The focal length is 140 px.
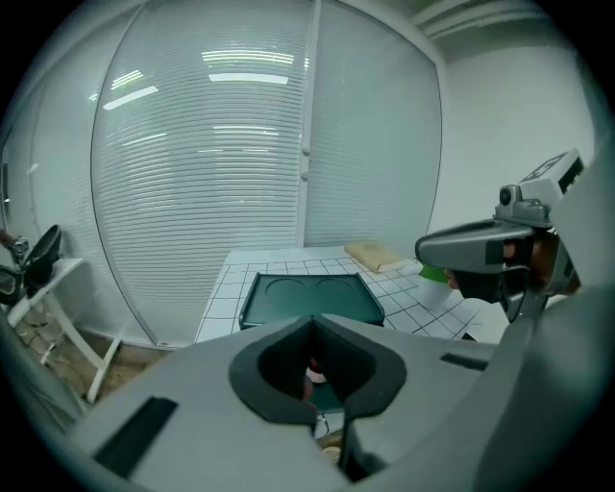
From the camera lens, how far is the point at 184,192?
0.452 m

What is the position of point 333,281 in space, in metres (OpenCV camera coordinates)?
(0.059, 0.083, 0.327)

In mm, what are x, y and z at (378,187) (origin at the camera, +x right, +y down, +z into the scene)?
(381, -313, 716)

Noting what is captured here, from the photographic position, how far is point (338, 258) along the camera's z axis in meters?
0.587

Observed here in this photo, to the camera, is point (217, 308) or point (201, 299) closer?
point (217, 308)

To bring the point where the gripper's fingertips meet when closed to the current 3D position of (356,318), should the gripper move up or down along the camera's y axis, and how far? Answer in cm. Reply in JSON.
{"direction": "down", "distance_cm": 7.4}

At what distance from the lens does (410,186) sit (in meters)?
0.789

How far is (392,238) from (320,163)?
0.671 metres

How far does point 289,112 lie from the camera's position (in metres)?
0.461

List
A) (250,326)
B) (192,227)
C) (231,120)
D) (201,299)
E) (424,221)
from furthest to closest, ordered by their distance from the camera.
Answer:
(424,221) → (201,299) → (192,227) → (231,120) → (250,326)

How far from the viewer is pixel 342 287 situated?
0.305m

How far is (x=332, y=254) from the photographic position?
0.622m

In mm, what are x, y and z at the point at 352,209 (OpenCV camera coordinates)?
(225, -186, 714)

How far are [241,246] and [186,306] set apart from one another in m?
0.490

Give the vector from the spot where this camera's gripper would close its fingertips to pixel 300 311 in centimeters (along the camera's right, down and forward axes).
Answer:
(-2.2, 6.3, 12.9)

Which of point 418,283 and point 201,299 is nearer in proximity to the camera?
point 418,283

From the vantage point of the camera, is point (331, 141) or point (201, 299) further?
point (201, 299)

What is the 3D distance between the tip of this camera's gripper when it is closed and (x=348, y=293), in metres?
0.201

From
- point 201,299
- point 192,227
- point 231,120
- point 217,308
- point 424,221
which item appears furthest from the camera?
point 424,221

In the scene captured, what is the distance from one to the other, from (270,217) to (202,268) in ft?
1.316

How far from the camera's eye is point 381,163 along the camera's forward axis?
669 millimetres

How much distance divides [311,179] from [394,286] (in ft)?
1.739

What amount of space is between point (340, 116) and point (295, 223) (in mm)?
543

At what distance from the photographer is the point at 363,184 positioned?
68.3 cm

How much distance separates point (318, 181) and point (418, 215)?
2.694 ft

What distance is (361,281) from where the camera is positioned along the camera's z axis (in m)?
0.314

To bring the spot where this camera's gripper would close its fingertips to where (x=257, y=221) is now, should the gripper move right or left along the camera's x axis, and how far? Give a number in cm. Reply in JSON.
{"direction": "left", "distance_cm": 22.4}
